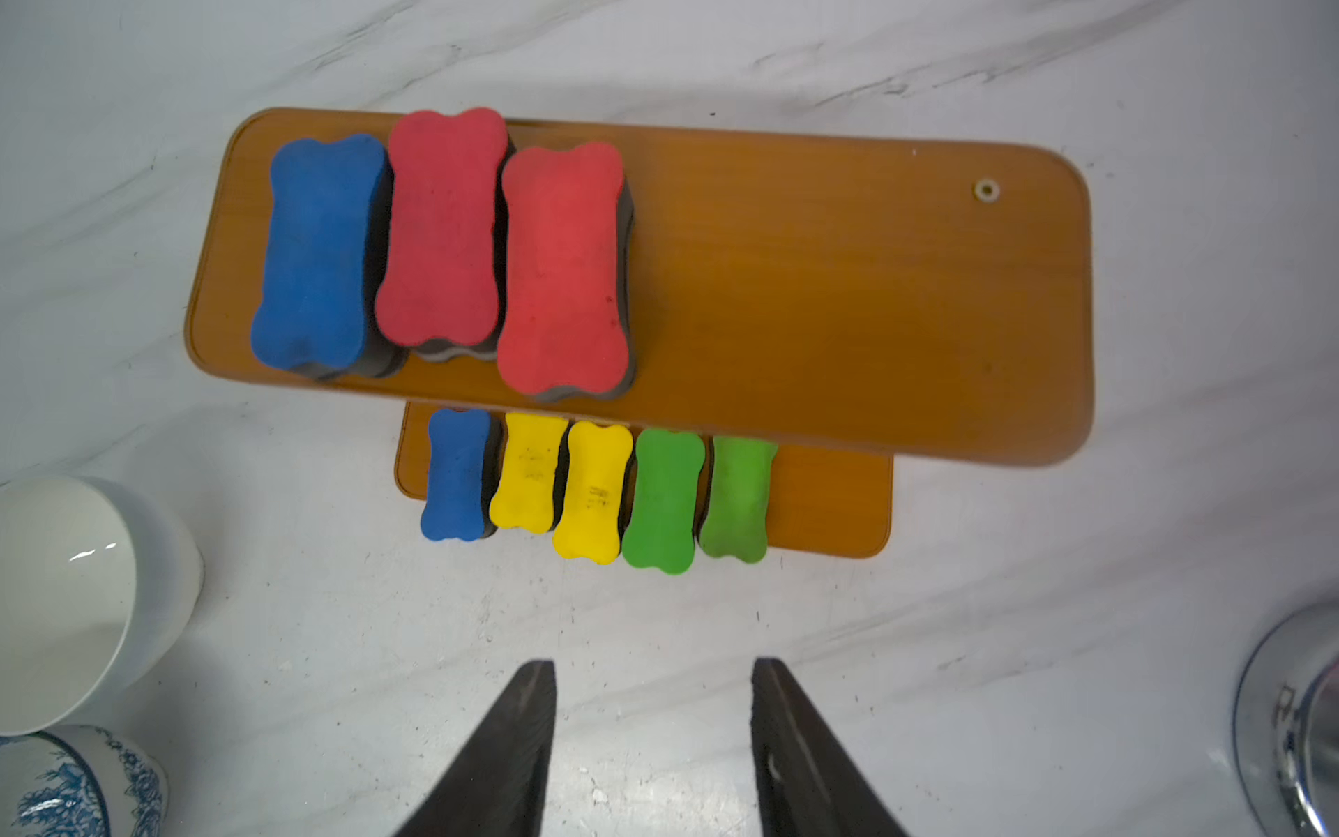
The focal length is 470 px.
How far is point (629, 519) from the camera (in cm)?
26.3
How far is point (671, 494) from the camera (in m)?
0.26
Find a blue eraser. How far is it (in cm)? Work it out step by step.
Position in the image: (314, 326)
Opposite edges: (313, 140), (329, 376)
Span in pixels = sqrt((329 - 313)^2 + (376 - 140)^2) = 237 px
True span ≈ 7.2 cm
Depth = focal length * true span / span in pixels = 470 * 7.2 / 237 = 14.3 cm
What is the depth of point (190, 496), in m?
0.31
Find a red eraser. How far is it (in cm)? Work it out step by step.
Position in the image: (565, 347)
Opposite edges: (562, 152), (566, 394)
Span in pixels = sqrt((566 - 562)^2 + (394 - 152)^2) = 242 px
True span ≈ 7.0 cm
Depth = focal length * true span / span in pixels = 470 * 7.0 / 242 = 13.6 cm
